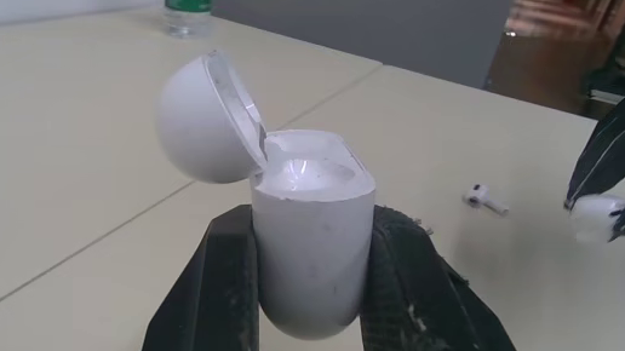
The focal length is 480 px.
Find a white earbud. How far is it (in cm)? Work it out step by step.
Location: (596, 213)
Edge pixels: (599, 195), (599, 242)
Size in pixels = 242 - 195 = 47 px
True size ≈ 1.7 cm
Distance = focal length × true size / size in pixels = 480 × 1.7 / 47 = 17.4 cm
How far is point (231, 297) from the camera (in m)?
0.065
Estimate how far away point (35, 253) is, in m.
0.248
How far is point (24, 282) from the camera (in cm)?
22.9
